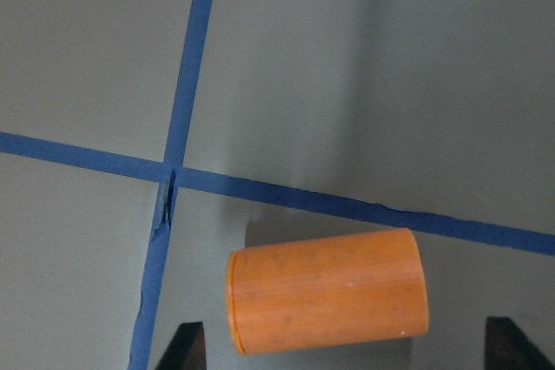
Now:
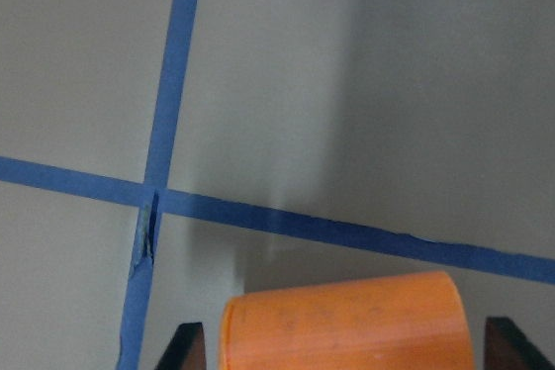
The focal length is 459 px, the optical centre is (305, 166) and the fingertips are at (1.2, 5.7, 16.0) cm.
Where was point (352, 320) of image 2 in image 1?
[331, 259]
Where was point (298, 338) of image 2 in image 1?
[288, 274]
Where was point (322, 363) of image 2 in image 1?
[307, 291]
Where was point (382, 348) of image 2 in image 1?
[354, 280]
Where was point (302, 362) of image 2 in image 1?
[291, 291]
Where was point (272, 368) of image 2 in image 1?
[267, 296]
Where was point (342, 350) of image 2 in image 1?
[323, 281]
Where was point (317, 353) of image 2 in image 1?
[303, 284]
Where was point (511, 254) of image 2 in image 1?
[465, 221]
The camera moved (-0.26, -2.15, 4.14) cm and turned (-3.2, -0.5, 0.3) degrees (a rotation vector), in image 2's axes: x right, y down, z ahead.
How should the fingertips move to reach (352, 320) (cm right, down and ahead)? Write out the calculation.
In image 1: (331, 259)
Lens distortion: small
Corrected for the turn = (331, 259) rotated by (3.2, 0.5, -0.3) degrees = (335, 232)
Shift in y = 232 - 320 = -88 px
Pixels from centre = 232 - 166 = 66 px
Depth = (focal length * move down - pixels from centre * move ahead) / shift = (459 * (-2.15) - 66 * 4.14) / (-88) = (-986.85 - 273.24) / (-88) = -1260.09 / (-88) = 14.3 cm
Right of the camera = (x - centre x) * depth / focal length = (352 - 305) * 14.3 / 459 = 1.5 cm
Down from the camera = (y - centre y) * depth / focal length = (320 - 166) * 14.3 / 459 = 4.8 cm
Offset = (right, down, depth) - fingertips = (1.5, 4.8, 14.3) - (1.2, 5.7, 16.0) = (0.3, -0.9, -1.7) cm
Is that point where the fingertips would close? maybe
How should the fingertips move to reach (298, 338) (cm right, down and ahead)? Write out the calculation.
In image 1: (288, 274)
Lens distortion: small
Corrected for the turn = (288, 274) rotated by (3.2, 0.5, -0.3) degrees = (293, 247)
Shift in y = 247 - 338 = -91 px
Pixels from centre = 247 - 166 = 81 px
Depth = (focal length * move down - pixels from centre * move ahead) / shift = (459 * (-2.15) - 81 * 4.14) / (-91) = (-986.85 - 335.34) / (-91) = -1322.19 / (-91) = 14.5 cm
Right of the camera = (x - centre x) * depth / focal length = (298 - 305) * 14.5 / 459 = -0.2 cm
Down from the camera = (y - centre y) * depth / focal length = (338 - 166) * 14.5 / 459 = 5.4 cm
Offset = (right, down, depth) - fingertips = (-0.2, 5.4, 14.5) - (1.2, 5.7, 16.0) = (-1.4, -0.3, -1.5) cm
Is that point where the fingertips would close? yes
